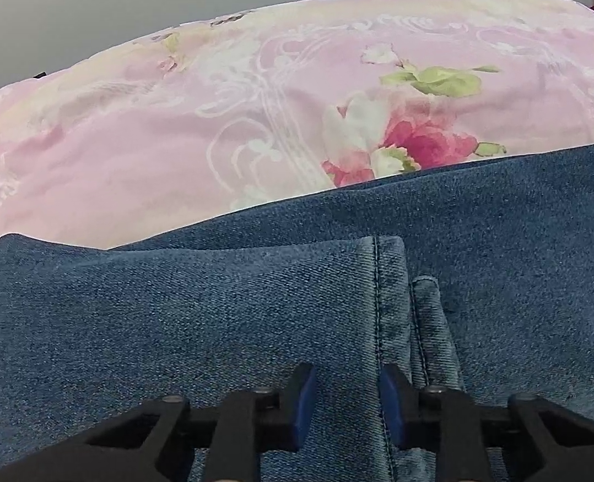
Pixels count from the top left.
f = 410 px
lens-to-point 70,314 distance: 16.6 cm
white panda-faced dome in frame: No
shallower of point 521,389 and the blue pants at 512,259: Point 521,389
